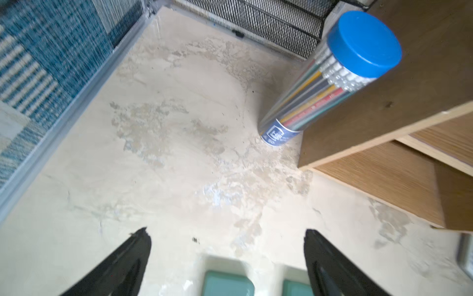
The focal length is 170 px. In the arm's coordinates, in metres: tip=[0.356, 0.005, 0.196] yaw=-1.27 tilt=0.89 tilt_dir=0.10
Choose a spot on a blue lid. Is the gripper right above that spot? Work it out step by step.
Blue lid: pixel (364, 44)
Going straight down, the gripper lands at: (201, 225)
Gap right in the image ≈ 0.122 m
Gap up in the image ≈ 0.146 m
Image right, in the arm's axes = (cos(yaw), sin(yaw)) = (cos(-1.27), sin(-1.27)) = (0.296, -0.955)
Image up, in the arm's axes = (-sin(yaw), cos(yaw)) = (0.955, 0.296)
Move = gap right × image right + gap up × image up = 0.122 × (0.296, -0.955) + 0.146 × (0.955, 0.296) = (0.176, -0.073) m
New position = tip + move = (0.356, 0.005) + (0.176, -0.073) = (0.532, -0.068) m
Length of the move = √(0.176² + (-0.073)²) = 0.191 m
Lined up (within 0.02 m)? 0.191 ≥ 0.02, so no
